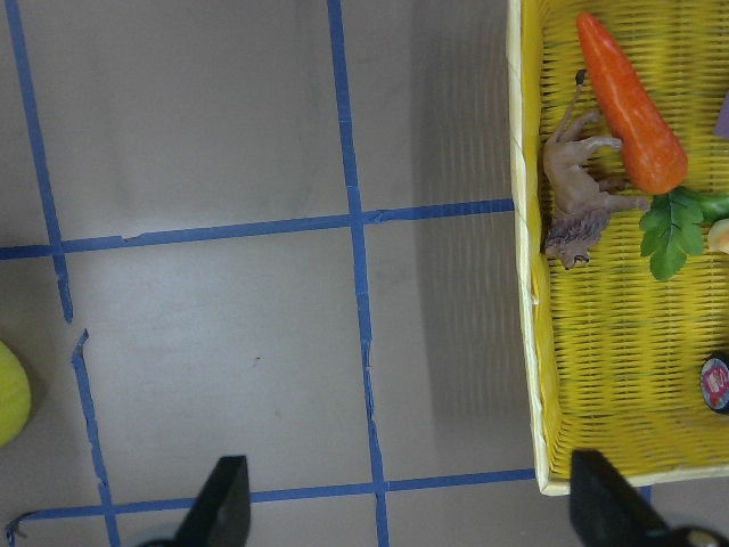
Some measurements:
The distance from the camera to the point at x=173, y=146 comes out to 41.9 centimeters.
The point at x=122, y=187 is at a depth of 42.5 centimeters.
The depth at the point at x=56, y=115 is 41.5 centimeters.
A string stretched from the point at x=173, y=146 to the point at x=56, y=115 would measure 9.5 centimeters.
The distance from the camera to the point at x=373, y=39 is 40.4 centimeters.
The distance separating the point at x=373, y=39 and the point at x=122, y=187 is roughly 23.0 centimeters.
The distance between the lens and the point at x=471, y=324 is 44.5 centimeters.
